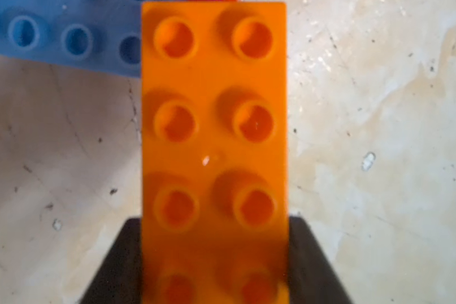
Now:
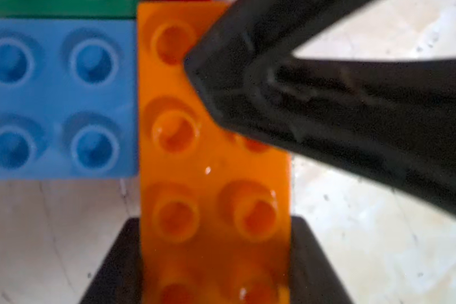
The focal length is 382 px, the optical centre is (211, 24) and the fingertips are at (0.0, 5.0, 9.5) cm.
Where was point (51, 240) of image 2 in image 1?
[65, 114]
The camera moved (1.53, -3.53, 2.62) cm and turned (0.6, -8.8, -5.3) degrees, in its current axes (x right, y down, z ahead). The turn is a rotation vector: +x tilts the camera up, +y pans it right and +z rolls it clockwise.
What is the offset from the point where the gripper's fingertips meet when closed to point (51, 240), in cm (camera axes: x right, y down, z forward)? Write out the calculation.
In image 1: (65, 114)
Lens distortion: small
With the camera's turn undone = (65, 114) rotated by (-0.6, 8.8, 5.3) degrees = (121, 103)
Shift in y = 103 - 240 = -137 px
Pixels from centre = 103 - 24 = 79 px
Depth = (focal length * move down - pixels from centre * move ahead) / shift = (382 * (-3.53) - 79 * 2.62) / (-137) = (-1348.46 - 206.98) / (-137) = -1555.44 / (-137) = 11.4 cm
Right of the camera ≈ -4.8 cm
Down from the camera ≈ 6.1 cm
Offset = (right, down, depth) - fingertips = (-4.8, 6.1, 11.4) - (0.0, 5.0, 9.5) = (-4.8, 1.1, 1.9) cm
Between the fingers? maybe
